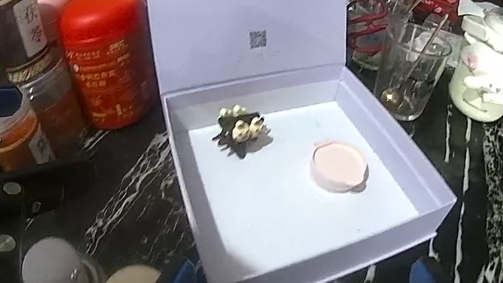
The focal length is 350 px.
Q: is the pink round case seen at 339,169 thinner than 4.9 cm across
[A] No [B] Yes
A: [A]
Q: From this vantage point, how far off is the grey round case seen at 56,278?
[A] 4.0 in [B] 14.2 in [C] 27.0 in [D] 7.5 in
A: [D]
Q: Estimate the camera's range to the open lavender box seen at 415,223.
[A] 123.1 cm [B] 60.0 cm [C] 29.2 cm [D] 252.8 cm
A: [C]
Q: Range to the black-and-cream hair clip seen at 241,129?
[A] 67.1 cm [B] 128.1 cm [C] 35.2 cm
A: [C]
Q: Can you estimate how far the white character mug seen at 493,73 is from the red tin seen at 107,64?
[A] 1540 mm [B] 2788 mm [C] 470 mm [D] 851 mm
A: [C]
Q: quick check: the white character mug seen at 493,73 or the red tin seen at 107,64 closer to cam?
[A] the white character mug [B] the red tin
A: [B]
